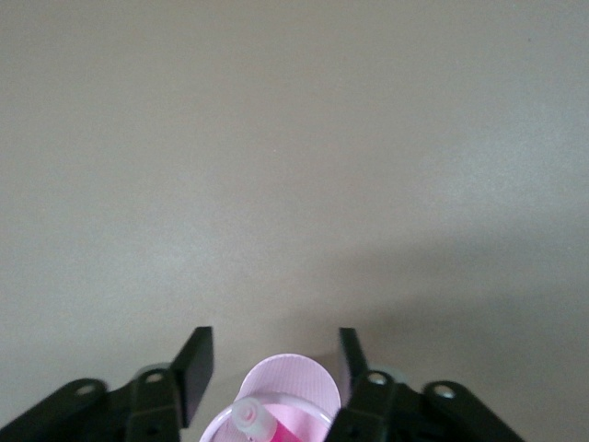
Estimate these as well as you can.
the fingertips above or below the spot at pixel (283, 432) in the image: above
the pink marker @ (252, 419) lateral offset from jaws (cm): 1.2 to the left
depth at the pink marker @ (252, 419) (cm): 18.0
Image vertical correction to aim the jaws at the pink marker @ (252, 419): down
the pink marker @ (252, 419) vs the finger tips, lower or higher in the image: lower
